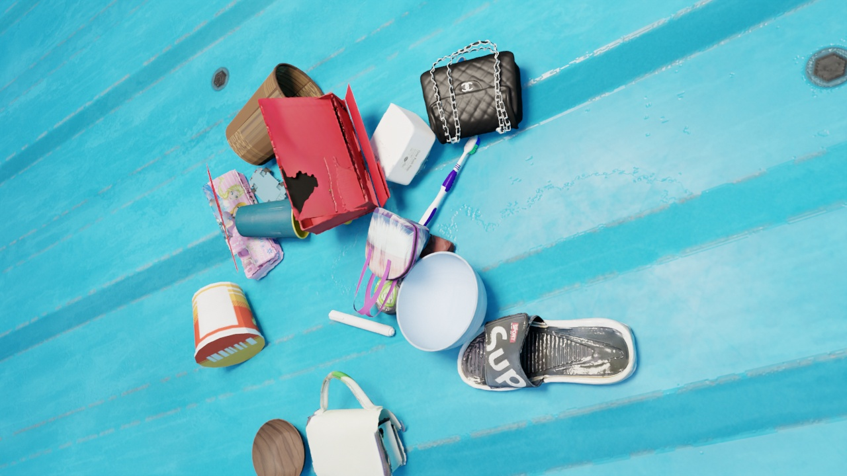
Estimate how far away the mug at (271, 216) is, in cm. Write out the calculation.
Opposite edges: (238, 232), (308, 233)
Physical size parallel to the image plane ≈ 13.0 cm
Apparent size = √((308 - 238)² + (233 - 232)²) = 70 px
Focal length ≈ 610 px
Depth = focal length · physical size / apparent size = 610 · 13.0 / 70 = 113.3 cm
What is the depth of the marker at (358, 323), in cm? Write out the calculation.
Opposite edges: (328, 313), (395, 333)
Physical size parallel to the image plane ≈ 11.8 cm
Apparent size = √((395 - 328)² + (333 - 313)²) = 70 px
Depth = focal length · physical size / apparent size = 610 · 11.8 / 70 = 102.8 cm
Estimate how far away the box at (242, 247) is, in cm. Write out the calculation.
Opposite edges: (209, 171), (263, 277)
Physical size parallel to the image plane ≈ 23.3 cm
Apparent size = √((263 - 209)² + (277 - 171)²) = 119 px
Depth = focal length · physical size / apparent size = 610 · 23.3 / 119 = 119.4 cm
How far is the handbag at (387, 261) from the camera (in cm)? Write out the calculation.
Opposite edges: (404, 218), (362, 315)
Physical size parallel to the image plane ≈ 16.9 cm
Apparent size = √((404 - 362)² + (315 - 218)²) = 106 px
Depth = focal length · physical size / apparent size = 610 · 16.9 / 106 = 97.3 cm
